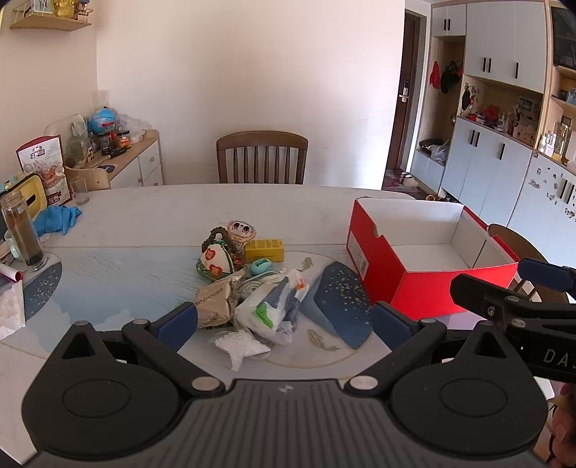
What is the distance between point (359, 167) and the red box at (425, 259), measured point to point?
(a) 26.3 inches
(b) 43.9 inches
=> b
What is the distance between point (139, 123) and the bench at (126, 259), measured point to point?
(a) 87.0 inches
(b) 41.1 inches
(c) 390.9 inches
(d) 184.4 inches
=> b
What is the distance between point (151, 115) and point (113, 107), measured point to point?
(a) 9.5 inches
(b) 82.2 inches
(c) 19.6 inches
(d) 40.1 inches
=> a
